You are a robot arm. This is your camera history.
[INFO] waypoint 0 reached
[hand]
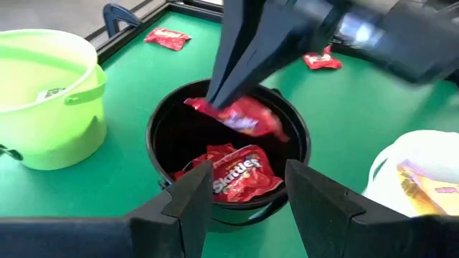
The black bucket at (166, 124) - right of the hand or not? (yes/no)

no

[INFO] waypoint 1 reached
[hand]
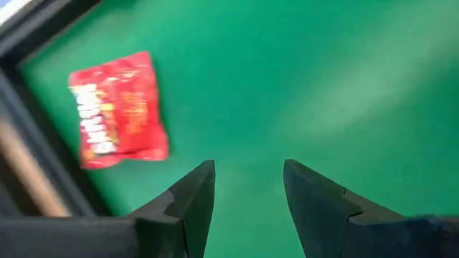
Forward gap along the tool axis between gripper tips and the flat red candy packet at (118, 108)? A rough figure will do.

7 centimeters ahead.

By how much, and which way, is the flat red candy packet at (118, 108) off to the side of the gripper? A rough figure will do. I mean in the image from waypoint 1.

Around 9 centimeters to the left.

